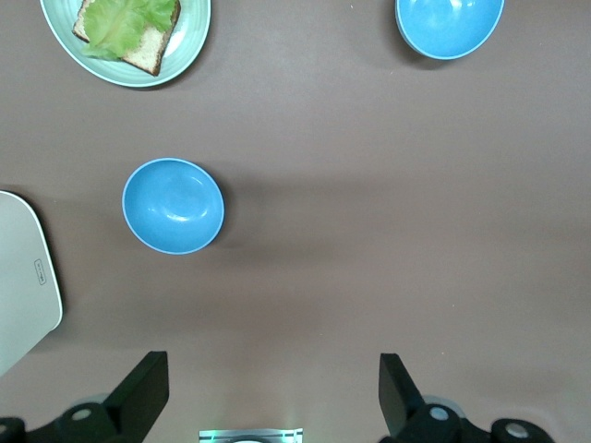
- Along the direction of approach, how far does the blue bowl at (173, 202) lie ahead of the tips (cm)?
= 37
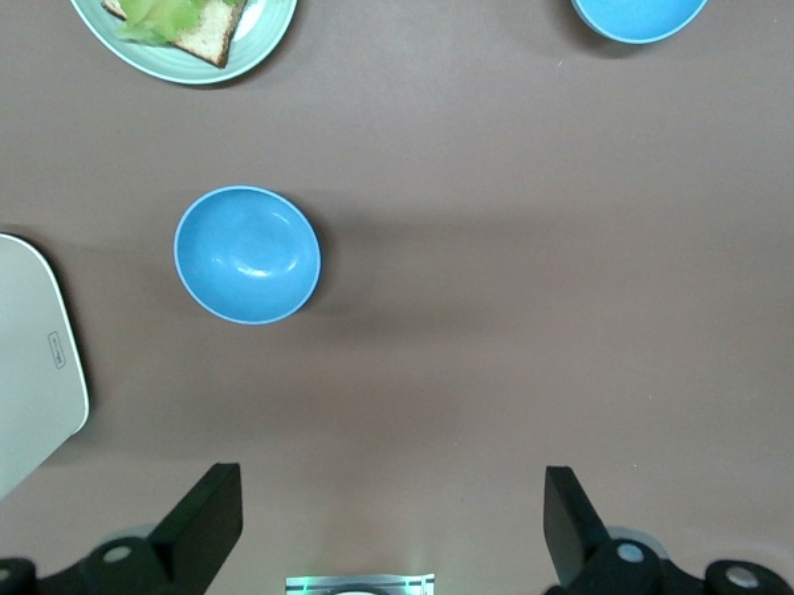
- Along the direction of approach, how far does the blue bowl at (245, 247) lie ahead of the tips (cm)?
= 37
